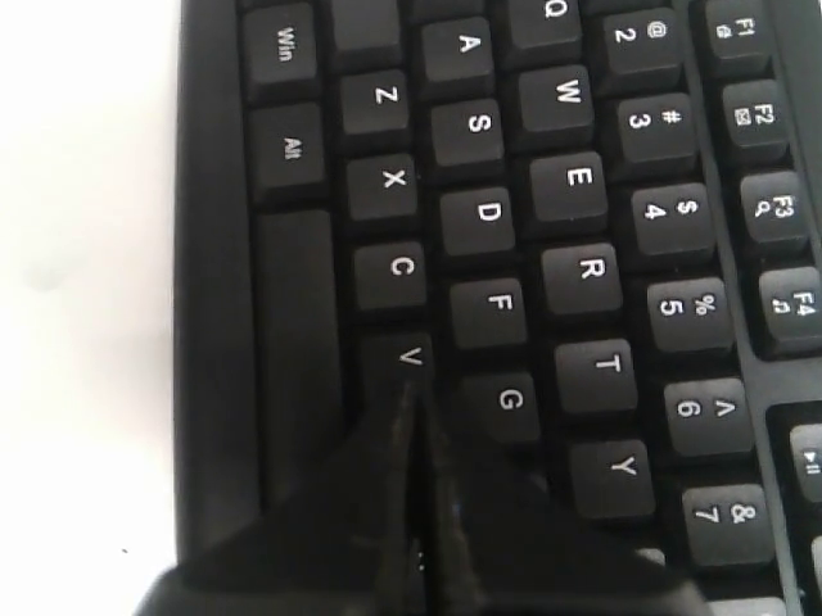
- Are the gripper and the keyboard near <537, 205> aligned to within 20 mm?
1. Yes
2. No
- 2. No
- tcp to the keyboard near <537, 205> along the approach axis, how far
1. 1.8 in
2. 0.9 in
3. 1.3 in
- 2. 0.9 in
